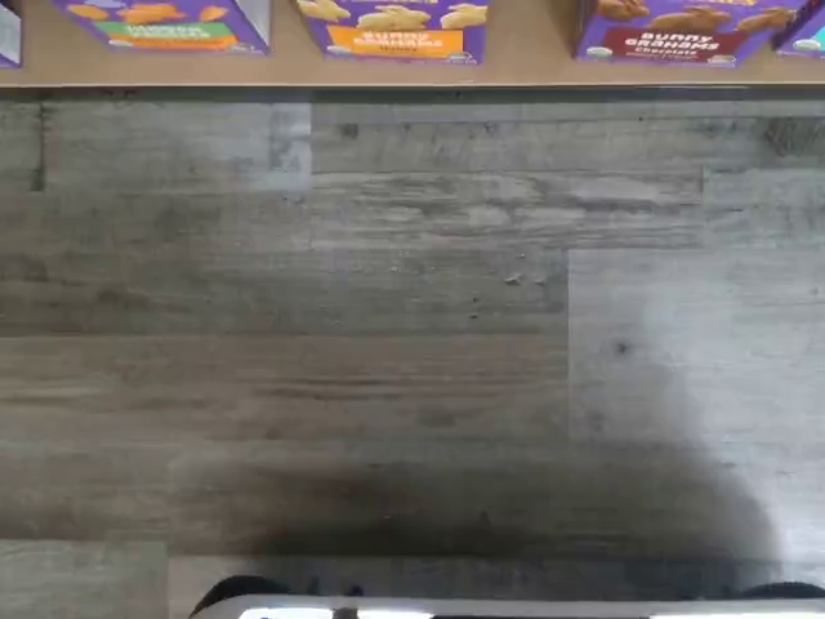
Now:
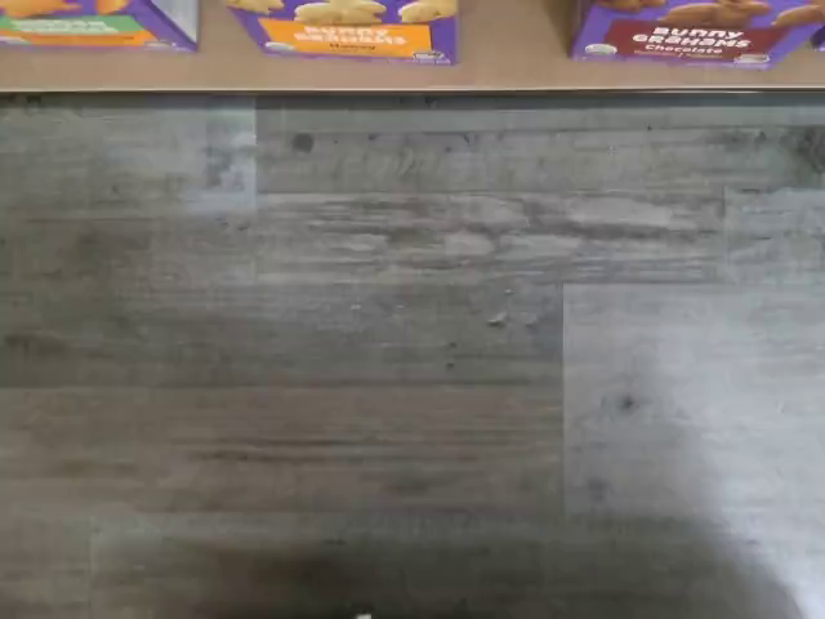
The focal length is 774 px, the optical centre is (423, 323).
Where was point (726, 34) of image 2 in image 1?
[699, 38]
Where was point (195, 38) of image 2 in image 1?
[267, 42]
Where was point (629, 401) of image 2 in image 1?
[624, 347]
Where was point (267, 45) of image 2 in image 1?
[328, 48]
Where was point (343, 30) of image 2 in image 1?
[393, 35]
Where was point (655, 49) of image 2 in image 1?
[643, 51]
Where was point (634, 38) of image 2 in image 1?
[626, 42]
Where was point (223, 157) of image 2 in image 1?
[283, 144]
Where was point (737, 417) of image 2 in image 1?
[714, 359]
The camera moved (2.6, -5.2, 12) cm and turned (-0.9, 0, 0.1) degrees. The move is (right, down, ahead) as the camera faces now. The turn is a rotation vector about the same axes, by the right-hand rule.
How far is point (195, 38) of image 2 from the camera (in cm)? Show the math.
Match in image 1: (267, 42)
Lens distortion: small
Corrected for the turn = (267, 42) rotated by (0.9, 0, -0.1) degrees = (266, 28)
Disparity in x = 266 - 195 = 71 px
Pixels from centre = 266 - 423 = -157 px
Depth = (focal length * move right - pixels from centre * move ahead) / disparity = (774 * 2.6 - (-157) * 12) / 71 = (2012.4 - (-1884)) / 71 = 3896.4 / 71 = 54.9 cm
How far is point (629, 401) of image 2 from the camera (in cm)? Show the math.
Match in image 1: (624, 347)
Lens distortion: small
Corrected for the turn = (624, 347) rotated by (0.9, 0, -0.1) degrees = (624, 334)
Disparity in y = 334 - 401 = -67 px
Pixels from centre = 334 - 323 = 11 px
Depth = (focal length * move down - pixels from centre * move ahead) / disparity = (774 * (-5.2) - 11 * 12) / (-67) = (-4024.8 - 132) / (-67) = -4156.8 / (-67) = 62.0 cm
